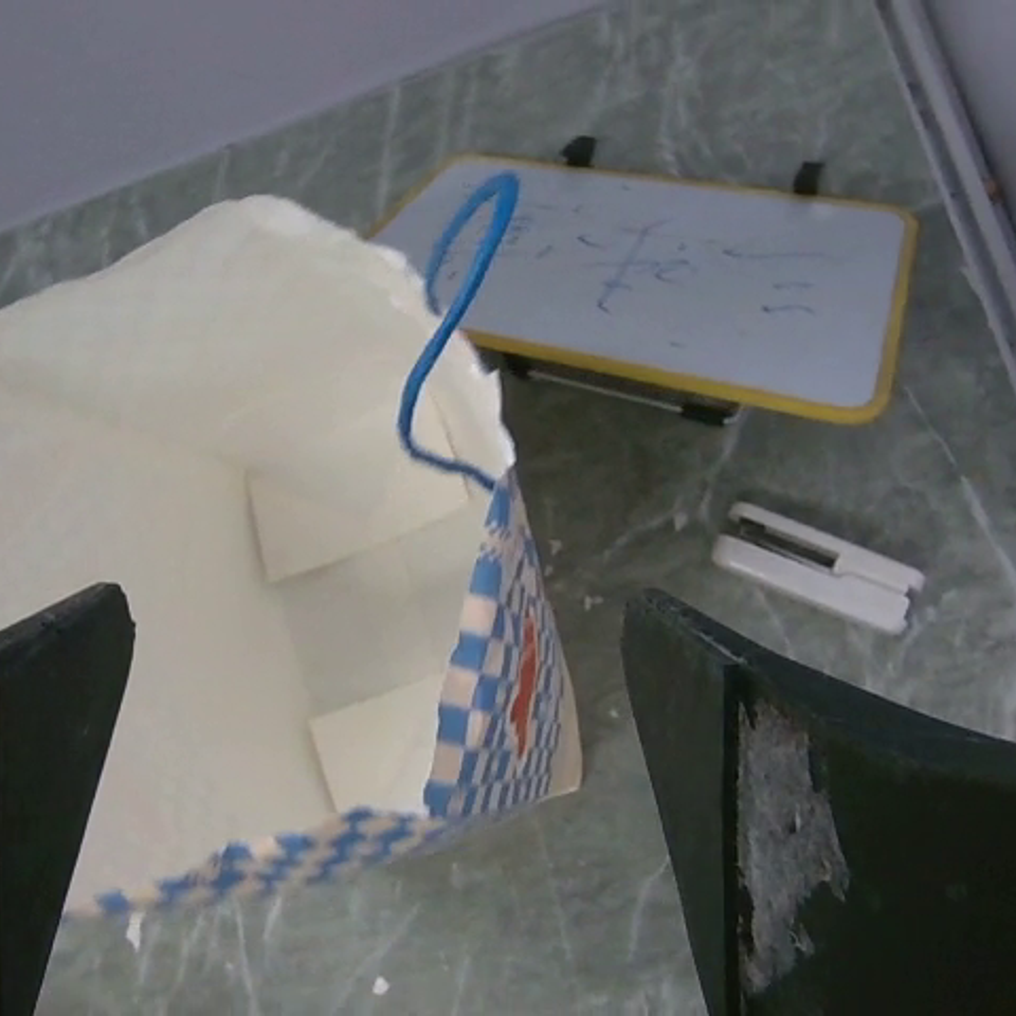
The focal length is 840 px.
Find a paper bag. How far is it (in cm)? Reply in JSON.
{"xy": [168, 428], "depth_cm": 49.7}
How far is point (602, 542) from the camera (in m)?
0.52
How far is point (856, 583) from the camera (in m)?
0.45
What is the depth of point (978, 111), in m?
0.53
